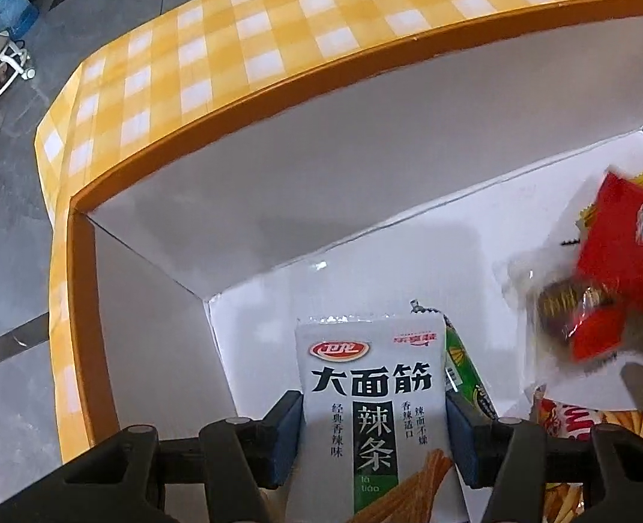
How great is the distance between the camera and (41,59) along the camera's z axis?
130.4 cm

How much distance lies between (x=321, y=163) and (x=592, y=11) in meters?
0.127

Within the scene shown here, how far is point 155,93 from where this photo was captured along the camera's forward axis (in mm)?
333

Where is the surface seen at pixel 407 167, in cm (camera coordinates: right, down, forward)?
(3.8, -4.2, 19.5)

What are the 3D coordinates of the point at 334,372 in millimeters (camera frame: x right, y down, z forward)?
(4, 37, 147)

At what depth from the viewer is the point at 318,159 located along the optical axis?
172 millimetres

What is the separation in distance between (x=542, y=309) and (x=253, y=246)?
5.35 inches

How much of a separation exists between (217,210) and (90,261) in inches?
2.19

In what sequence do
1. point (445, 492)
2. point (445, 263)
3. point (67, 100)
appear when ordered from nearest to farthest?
point (445, 492), point (445, 263), point (67, 100)

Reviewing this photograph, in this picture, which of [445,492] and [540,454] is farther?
[445,492]

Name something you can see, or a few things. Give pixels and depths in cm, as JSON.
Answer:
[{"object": "green packet", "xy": [464, 369], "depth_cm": 17.8}, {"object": "orange box", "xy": [377, 56], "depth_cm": 13.6}, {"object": "white spicy-strip snack packet", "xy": [377, 422], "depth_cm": 13.8}, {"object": "yellow checked tablecloth", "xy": [316, 3], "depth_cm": 33.2}]

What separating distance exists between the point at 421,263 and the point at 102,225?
0.490ft

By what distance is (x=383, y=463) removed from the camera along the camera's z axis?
133 millimetres

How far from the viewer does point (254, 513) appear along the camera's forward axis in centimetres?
6.5

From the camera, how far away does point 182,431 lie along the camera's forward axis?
15.5 cm

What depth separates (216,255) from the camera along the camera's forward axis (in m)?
0.206

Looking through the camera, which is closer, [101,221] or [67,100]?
[101,221]

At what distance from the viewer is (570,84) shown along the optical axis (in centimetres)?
16.8
